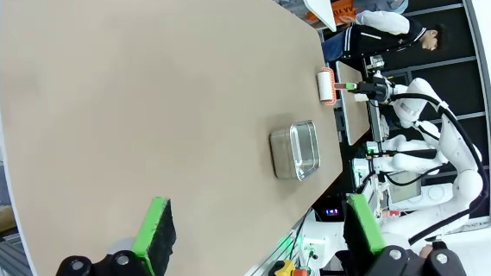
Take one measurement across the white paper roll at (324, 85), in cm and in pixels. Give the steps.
True size ≈ 10.1 cm
Opposite edges: (323, 71), (326, 100)
Size in the image = √((326 - 323)² + (100 - 71)²) = 29 px
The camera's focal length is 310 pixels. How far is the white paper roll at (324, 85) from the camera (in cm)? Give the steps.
Distance from the camera = focal length × true size / size in the image = 310 × 10.1 / 29 = 108.0 cm
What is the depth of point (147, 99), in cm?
38.2
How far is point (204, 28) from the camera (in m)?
0.52
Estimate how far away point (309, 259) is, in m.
1.06
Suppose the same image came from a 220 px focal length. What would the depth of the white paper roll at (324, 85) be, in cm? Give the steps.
Distance from the camera = focal length × true size / size in the image = 220 × 10.1 / 29 = 76.6 cm
